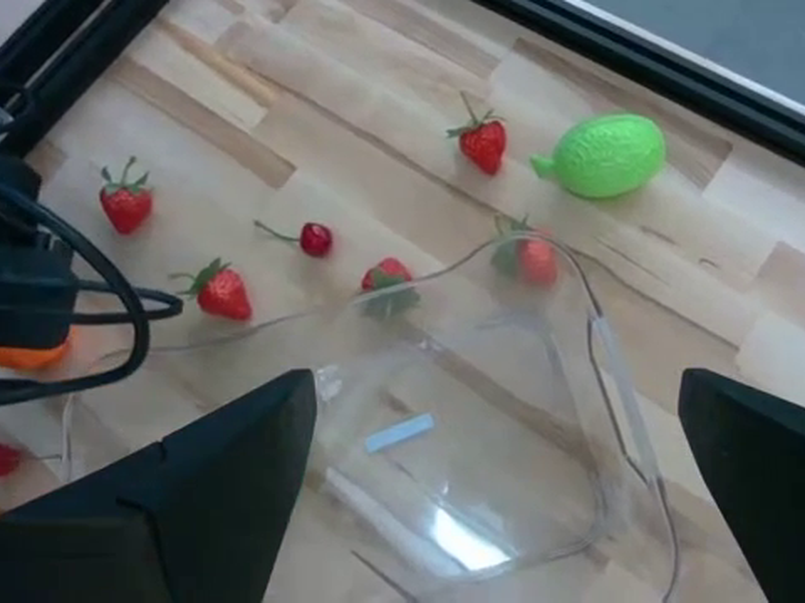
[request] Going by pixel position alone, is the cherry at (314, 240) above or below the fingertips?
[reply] In the image, the cherry at (314, 240) is above the fingertips.
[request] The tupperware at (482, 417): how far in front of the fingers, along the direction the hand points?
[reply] 19 centimeters.
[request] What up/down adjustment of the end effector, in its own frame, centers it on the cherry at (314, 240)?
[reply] It's 3 centimeters down.
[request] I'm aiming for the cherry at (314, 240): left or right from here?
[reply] The answer is left.
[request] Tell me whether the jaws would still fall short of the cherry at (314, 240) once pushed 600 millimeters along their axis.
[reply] no
